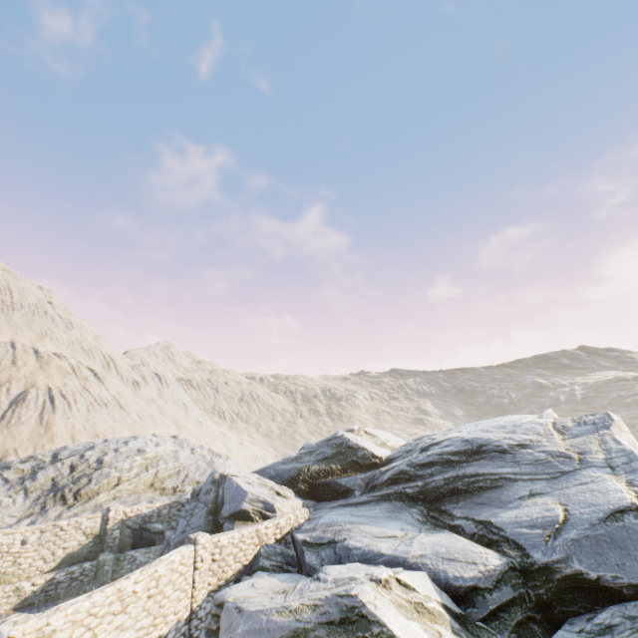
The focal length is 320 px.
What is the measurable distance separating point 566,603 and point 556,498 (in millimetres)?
3054

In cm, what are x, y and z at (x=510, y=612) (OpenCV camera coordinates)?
(528, 807, 877)

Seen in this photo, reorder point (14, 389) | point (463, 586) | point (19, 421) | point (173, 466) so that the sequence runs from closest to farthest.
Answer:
point (463, 586), point (173, 466), point (19, 421), point (14, 389)

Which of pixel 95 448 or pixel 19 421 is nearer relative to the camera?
pixel 95 448

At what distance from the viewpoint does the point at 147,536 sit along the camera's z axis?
59.9 feet

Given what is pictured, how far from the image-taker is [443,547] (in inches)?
406

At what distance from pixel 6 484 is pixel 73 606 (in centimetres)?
2052

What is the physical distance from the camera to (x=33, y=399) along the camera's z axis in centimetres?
4656

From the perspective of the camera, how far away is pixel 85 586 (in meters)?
15.5

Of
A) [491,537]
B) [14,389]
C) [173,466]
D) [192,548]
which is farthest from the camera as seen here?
[14,389]

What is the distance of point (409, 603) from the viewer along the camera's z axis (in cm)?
807

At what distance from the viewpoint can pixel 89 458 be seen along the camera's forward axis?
24.9 metres

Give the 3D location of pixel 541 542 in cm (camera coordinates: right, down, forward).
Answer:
(649, 652, 930)

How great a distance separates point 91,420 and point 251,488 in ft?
155

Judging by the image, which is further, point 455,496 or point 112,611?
point 455,496

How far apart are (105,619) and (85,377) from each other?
210 feet

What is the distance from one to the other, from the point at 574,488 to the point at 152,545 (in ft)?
69.1

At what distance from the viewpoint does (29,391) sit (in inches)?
1866

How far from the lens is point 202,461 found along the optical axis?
2859cm

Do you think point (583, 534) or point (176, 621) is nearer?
point (583, 534)

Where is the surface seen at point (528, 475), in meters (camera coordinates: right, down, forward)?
(8.48, 6.30, 12.89)

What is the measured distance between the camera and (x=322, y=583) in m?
8.68

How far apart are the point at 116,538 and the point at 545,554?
20.0 metres
